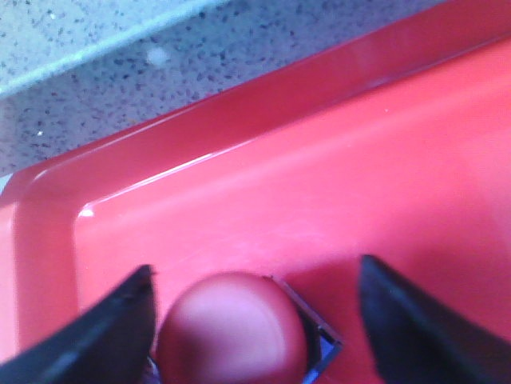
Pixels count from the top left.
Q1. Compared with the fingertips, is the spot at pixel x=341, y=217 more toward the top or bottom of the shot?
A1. top

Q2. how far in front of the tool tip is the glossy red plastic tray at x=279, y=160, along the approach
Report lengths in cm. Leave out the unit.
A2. 8.4

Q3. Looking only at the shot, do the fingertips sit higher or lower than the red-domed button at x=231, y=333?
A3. higher

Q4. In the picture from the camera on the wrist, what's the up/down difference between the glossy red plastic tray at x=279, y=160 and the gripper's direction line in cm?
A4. up 1.4

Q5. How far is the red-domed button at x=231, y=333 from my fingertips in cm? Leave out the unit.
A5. 2.4

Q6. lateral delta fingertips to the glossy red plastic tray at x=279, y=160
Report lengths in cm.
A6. right 0.9

